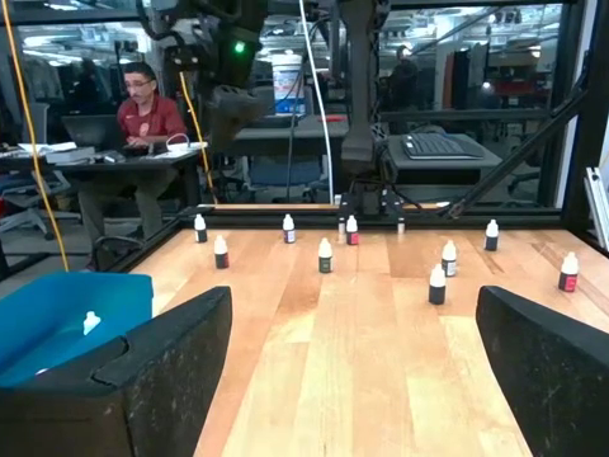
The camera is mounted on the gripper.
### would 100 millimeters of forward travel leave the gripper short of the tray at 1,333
Yes.

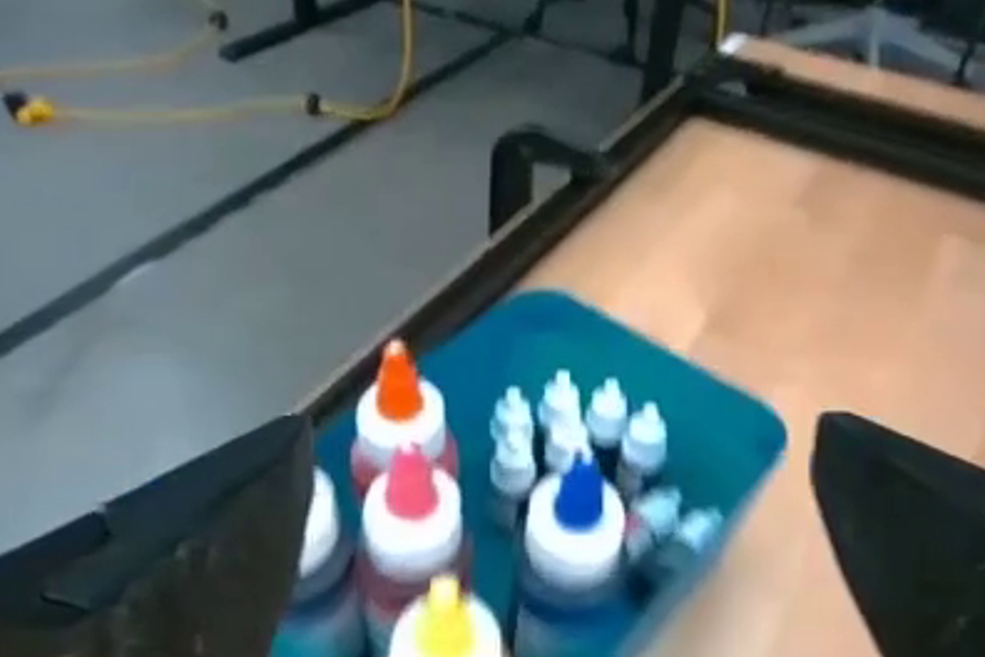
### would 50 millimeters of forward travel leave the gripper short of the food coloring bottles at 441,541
Yes.

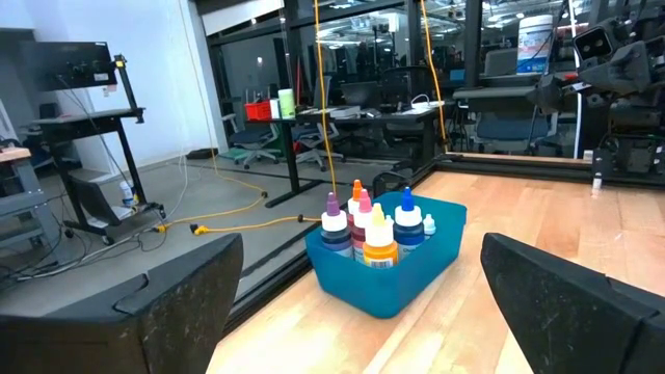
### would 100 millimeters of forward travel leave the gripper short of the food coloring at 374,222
Yes.

